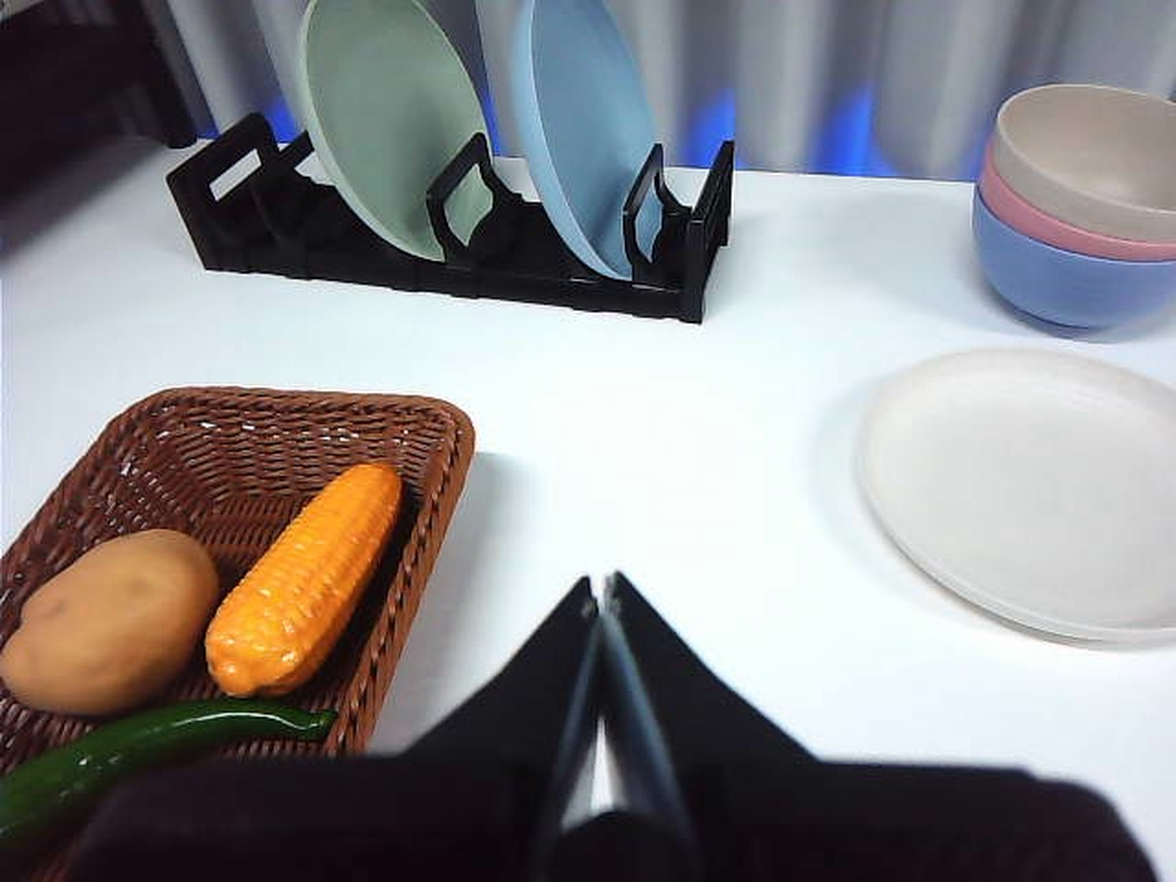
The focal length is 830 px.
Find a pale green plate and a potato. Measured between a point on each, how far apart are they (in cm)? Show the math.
Pale green plate: pixel (386, 90), depth ≈ 61.1 cm
Potato: pixel (107, 633), depth ≈ 33.1 cm
Difference in the image plane ≈ 33.5 cm
Depth difference = 61.1 - 33.1 = 28.0 cm
Total distance = √(difference in the image plane² + depth difference²) = √(33.5² + 28.0²) = 43.7 cm
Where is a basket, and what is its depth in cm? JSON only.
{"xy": [210, 463], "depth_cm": 44.7}
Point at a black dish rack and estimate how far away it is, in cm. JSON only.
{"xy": [280, 225], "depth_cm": 65.4}
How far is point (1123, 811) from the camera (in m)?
0.328
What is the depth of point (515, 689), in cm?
9.1
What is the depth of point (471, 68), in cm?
72.9
